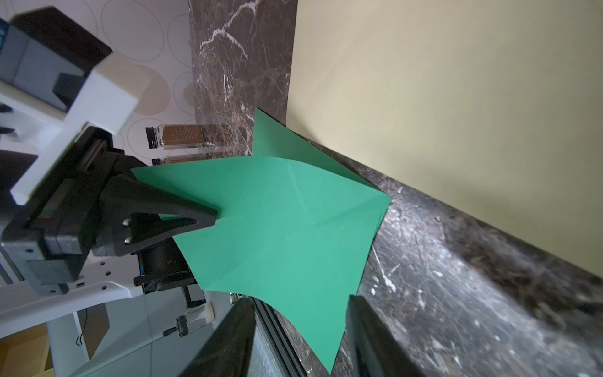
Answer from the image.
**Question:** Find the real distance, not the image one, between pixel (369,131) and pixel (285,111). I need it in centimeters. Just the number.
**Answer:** 9.8

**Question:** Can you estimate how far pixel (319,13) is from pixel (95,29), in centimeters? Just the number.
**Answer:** 51.8

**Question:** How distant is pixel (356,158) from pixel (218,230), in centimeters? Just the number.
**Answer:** 14.4

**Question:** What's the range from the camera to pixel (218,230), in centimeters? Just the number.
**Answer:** 20.5

